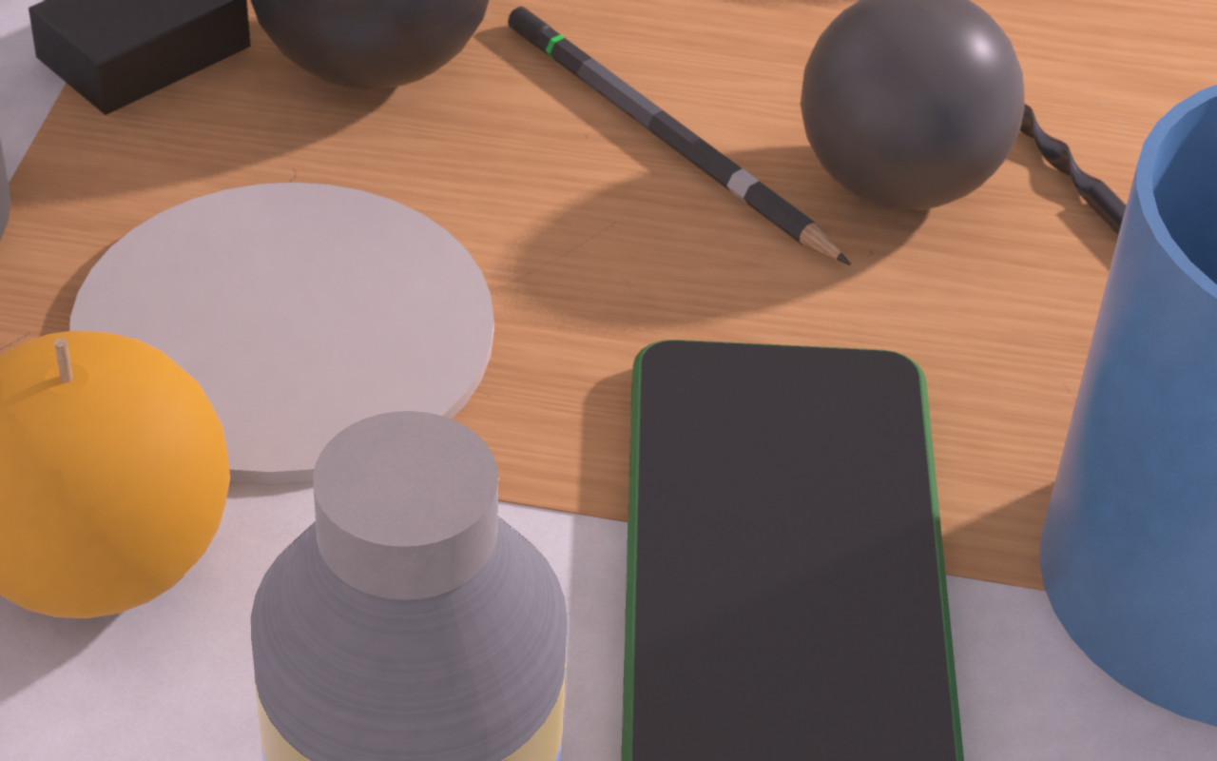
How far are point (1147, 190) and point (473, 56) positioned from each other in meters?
0.251

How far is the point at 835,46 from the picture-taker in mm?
584

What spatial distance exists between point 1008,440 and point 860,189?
0.080 meters

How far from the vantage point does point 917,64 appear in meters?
0.572

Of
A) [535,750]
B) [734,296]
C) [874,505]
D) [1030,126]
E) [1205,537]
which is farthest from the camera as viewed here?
[1030,126]

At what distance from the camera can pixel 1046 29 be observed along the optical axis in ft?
2.204

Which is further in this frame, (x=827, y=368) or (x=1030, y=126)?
(x=1030, y=126)

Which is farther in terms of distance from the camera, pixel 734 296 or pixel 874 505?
pixel 734 296

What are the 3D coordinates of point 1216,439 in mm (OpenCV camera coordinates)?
(116, 11, 447)

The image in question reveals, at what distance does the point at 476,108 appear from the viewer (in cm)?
63.5

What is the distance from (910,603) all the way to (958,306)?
0.107m

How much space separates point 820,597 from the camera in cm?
50.6

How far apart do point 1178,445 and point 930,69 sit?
14.9cm

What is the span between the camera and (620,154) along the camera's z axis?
2.045ft

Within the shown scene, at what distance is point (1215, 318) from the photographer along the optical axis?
43.2 cm

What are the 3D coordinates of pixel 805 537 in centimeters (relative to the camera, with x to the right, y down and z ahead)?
(4.4, 3.5, 51.8)

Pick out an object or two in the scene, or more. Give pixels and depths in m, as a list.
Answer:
- pencil (673,133): 0.621 m
- ball (912,101): 0.572 m

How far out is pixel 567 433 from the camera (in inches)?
21.64
